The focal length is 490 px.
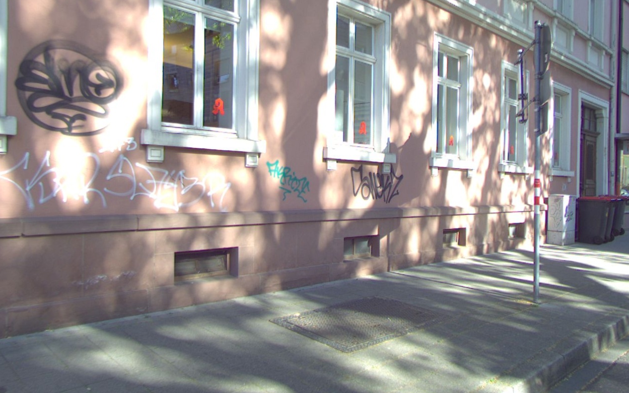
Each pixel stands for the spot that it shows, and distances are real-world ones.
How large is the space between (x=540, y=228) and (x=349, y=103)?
6.44 meters

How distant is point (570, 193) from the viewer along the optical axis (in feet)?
37.1

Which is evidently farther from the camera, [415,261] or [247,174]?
[415,261]

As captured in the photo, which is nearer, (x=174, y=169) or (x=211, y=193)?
(x=174, y=169)

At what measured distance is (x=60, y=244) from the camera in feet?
12.9

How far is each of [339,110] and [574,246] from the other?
6390mm

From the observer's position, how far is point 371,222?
6.88m

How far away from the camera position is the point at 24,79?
3735 millimetres

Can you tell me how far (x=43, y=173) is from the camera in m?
3.89

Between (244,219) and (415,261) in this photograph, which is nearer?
(244,219)

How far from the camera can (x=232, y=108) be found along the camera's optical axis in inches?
218

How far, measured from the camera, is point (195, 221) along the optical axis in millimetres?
4815

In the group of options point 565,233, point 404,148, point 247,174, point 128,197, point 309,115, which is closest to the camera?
point 128,197

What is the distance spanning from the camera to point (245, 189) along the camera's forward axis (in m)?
5.40

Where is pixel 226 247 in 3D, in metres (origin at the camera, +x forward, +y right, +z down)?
(5.29, -0.96, 0.54)

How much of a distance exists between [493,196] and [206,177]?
6.44 metres

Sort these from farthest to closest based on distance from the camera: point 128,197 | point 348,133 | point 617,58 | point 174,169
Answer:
1. point 617,58
2. point 348,133
3. point 174,169
4. point 128,197

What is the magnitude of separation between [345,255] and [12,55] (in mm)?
4385

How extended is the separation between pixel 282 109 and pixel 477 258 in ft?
15.3

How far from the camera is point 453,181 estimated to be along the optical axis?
8569 millimetres

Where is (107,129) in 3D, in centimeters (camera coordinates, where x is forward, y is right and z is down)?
(425, -184, -57)

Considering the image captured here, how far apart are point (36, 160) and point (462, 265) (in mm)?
6139

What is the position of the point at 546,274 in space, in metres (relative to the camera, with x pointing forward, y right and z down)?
(7.52, 3.37, 1.09)
